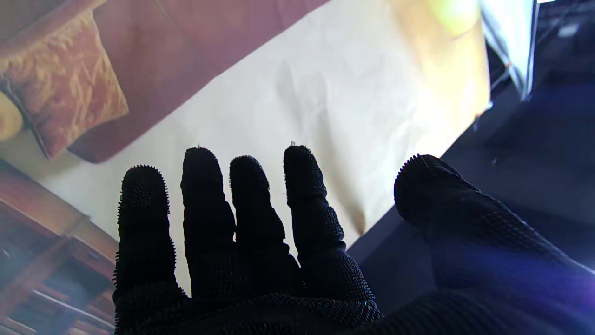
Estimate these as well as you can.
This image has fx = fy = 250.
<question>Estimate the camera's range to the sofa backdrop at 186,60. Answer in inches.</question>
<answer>Approx. 27.3 inches.</answer>
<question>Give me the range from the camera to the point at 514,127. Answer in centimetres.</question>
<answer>Approx. 242.6 centimetres.</answer>
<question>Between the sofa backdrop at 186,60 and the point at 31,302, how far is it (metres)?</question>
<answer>Approx. 0.793 metres.</answer>
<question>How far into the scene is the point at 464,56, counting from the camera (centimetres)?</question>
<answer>Approx. 104.3 centimetres.</answer>
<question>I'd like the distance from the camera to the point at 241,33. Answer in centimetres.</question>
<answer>Approx. 71.7 centimetres.</answer>
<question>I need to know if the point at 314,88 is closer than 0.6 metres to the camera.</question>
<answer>No.</answer>
